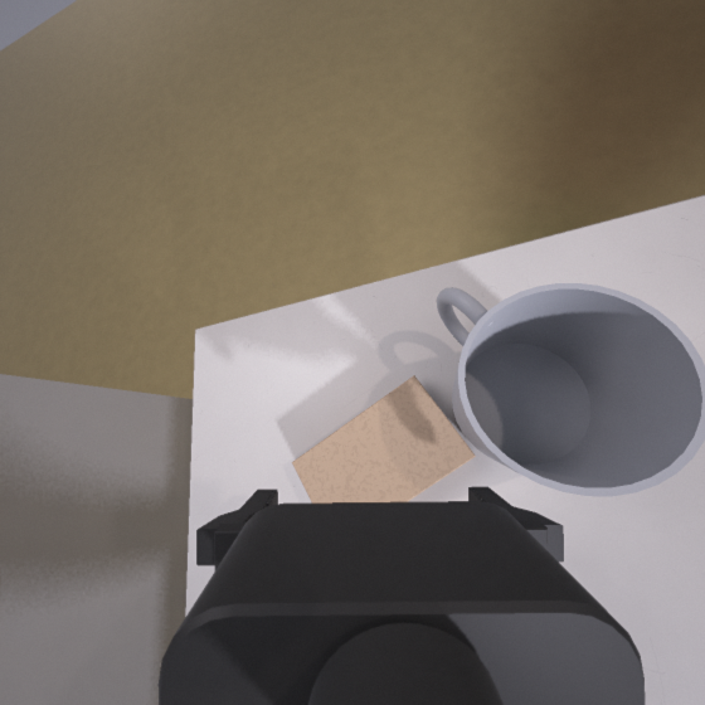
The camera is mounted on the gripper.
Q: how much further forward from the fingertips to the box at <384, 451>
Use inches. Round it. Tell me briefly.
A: 2 in along the approach axis.
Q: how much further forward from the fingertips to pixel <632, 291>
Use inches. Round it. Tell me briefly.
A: 2 in along the approach axis.
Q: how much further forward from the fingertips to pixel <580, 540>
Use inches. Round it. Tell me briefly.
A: 1 in along the approach axis.
